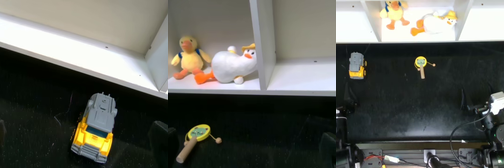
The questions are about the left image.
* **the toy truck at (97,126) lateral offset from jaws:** Right by 36 millimetres.
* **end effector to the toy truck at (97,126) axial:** 105 millimetres.
